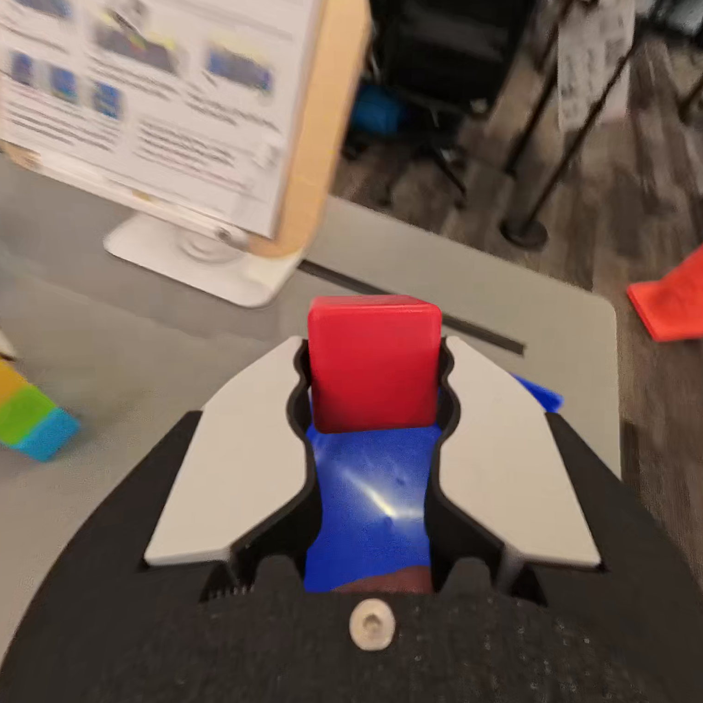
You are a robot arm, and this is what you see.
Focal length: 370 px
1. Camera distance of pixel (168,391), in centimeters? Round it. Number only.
40
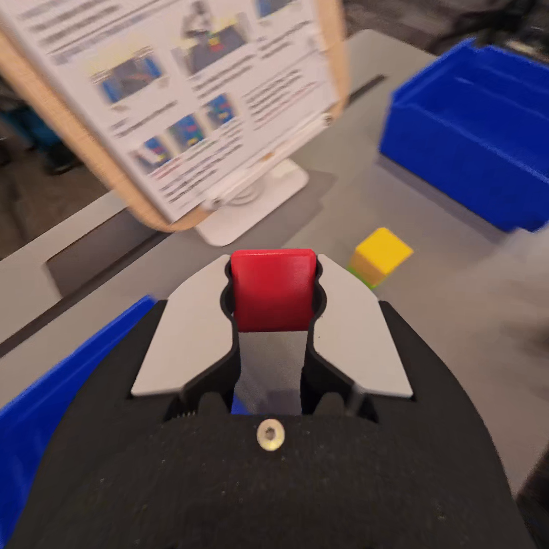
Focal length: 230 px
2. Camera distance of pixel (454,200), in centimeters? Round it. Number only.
40
